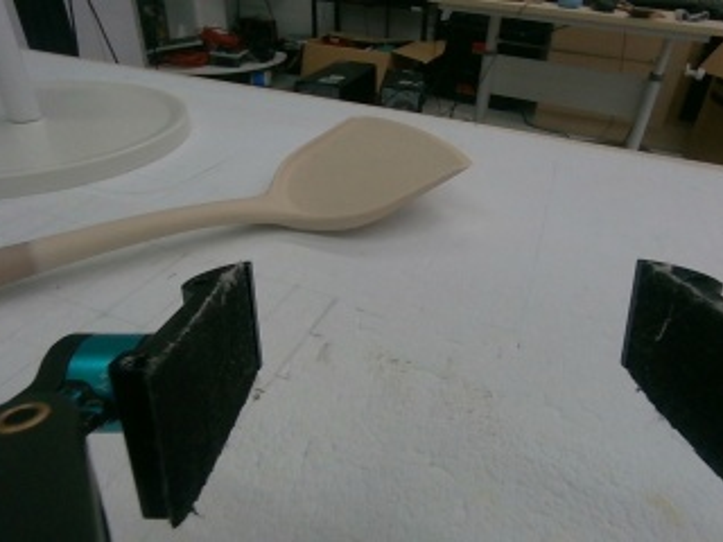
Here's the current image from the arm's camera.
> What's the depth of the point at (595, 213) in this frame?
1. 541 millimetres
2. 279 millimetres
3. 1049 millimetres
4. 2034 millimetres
2.
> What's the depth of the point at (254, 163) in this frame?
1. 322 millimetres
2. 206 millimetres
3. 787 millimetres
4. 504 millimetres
1.
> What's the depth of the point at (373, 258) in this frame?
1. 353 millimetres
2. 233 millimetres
2.
